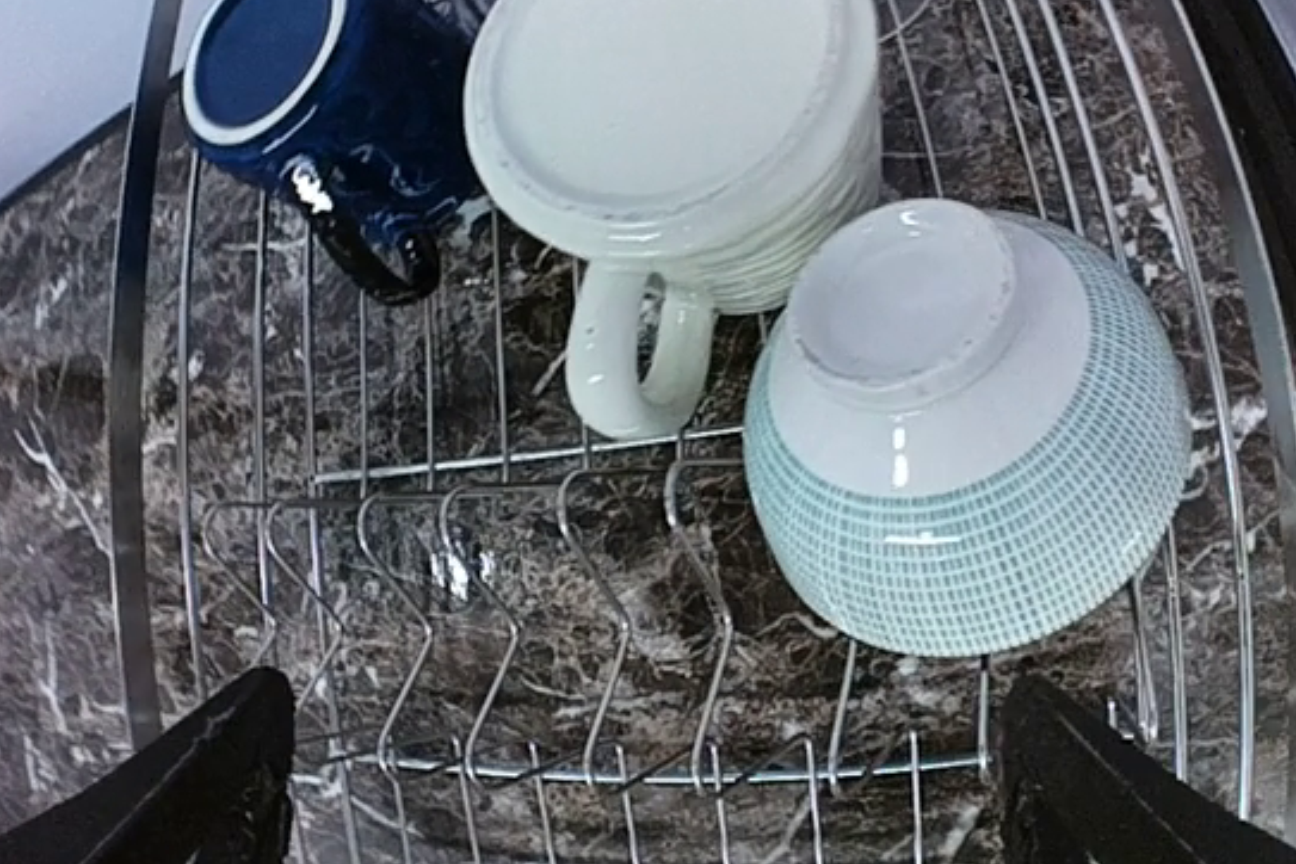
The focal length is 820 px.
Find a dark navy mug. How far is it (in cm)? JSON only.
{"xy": [323, 75], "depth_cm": 21.5}
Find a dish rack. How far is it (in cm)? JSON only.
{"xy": [562, 674], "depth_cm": 27.1}
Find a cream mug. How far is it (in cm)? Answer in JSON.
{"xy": [674, 82], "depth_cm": 17.6}
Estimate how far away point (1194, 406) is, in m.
0.219
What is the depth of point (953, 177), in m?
0.261
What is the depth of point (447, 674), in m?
0.286
